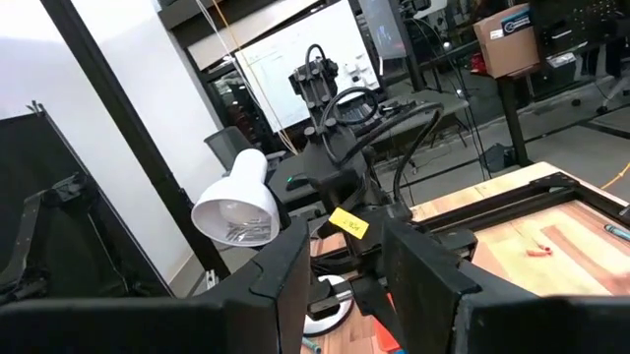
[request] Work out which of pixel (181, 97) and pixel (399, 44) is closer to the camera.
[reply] Pixel (399, 44) is closer.
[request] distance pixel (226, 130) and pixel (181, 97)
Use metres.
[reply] Best guess: 0.73 m.
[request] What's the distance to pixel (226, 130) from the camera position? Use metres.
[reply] Roughly 2.96 m.
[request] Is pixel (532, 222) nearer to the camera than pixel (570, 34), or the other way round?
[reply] Pixel (532, 222), by the look of it.
